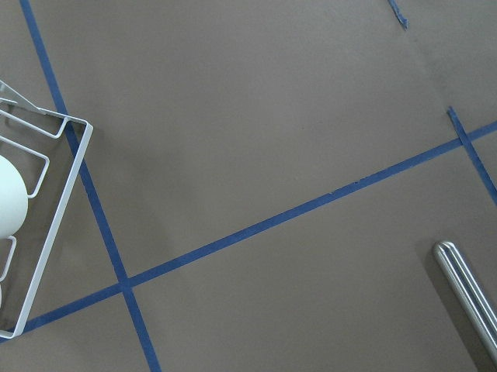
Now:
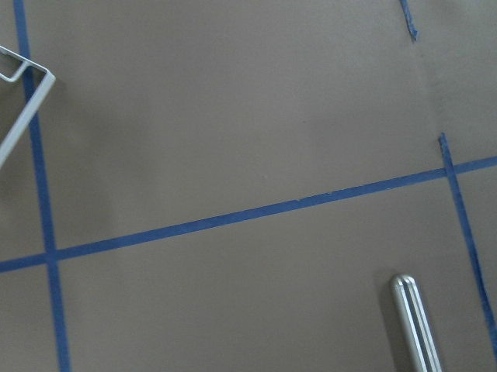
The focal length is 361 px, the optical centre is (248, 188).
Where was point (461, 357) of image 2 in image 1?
out of view
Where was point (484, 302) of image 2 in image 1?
out of view
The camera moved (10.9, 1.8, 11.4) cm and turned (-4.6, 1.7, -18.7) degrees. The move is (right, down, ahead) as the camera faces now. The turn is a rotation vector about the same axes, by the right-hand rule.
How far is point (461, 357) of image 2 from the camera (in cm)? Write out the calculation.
In image 1: out of view, so can't triangulate
Estimated depth ~ 30.6 cm
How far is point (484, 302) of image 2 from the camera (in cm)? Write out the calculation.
In image 1: out of view, so can't triangulate
Estimated depth ~ 31.4 cm
